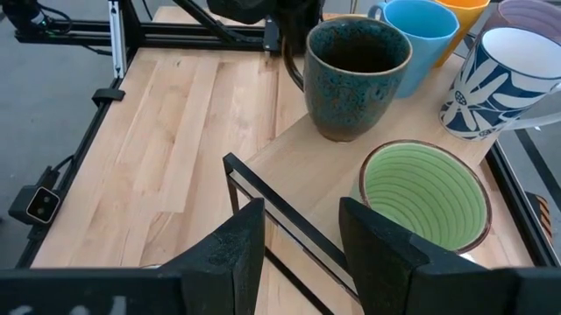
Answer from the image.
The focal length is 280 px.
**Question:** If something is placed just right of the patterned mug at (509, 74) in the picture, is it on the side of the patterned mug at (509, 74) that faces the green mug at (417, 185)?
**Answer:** no

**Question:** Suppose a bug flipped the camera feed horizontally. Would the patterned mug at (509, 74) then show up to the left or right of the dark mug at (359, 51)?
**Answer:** left

